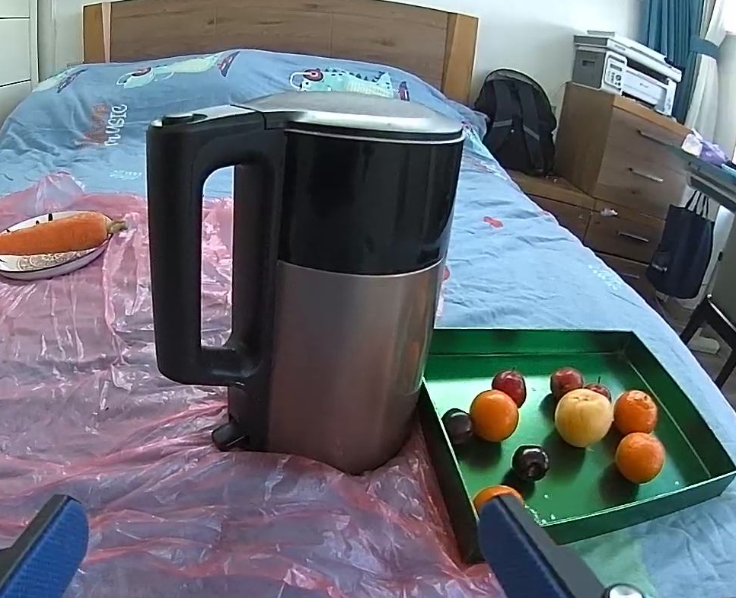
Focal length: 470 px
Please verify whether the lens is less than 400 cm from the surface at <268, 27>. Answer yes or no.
yes

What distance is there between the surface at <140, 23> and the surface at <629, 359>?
193.1 cm

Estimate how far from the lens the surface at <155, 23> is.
149.0 cm

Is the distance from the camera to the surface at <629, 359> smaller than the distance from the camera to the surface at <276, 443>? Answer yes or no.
no

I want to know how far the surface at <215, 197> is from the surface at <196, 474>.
56.2 cm

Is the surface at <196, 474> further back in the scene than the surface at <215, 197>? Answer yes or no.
no

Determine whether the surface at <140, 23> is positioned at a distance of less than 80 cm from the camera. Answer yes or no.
no

